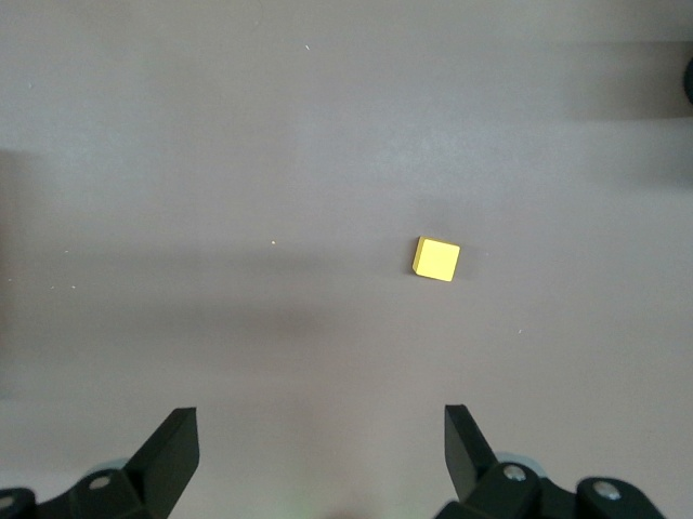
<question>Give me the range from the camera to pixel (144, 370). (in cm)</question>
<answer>65.6 centimeters</answer>
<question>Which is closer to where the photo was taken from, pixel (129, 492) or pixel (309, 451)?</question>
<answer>pixel (129, 492)</answer>
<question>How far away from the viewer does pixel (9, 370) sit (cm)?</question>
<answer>66.2 centimeters</answer>
